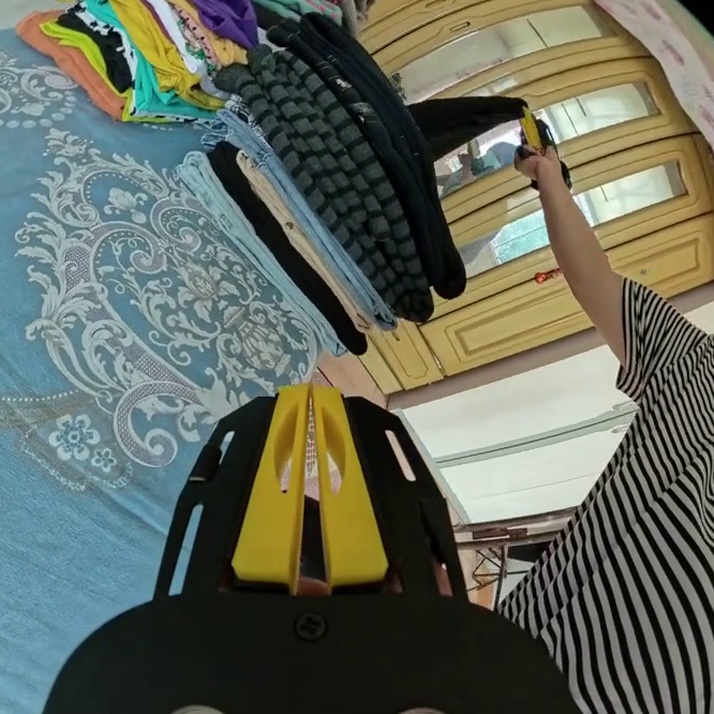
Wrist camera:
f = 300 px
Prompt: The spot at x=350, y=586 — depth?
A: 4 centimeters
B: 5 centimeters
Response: B

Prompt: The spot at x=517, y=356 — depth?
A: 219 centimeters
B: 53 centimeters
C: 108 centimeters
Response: A

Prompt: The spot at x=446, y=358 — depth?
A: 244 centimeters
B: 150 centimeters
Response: A

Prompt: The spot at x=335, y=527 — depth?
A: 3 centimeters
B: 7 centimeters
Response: B

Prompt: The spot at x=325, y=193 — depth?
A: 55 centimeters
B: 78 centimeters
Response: A

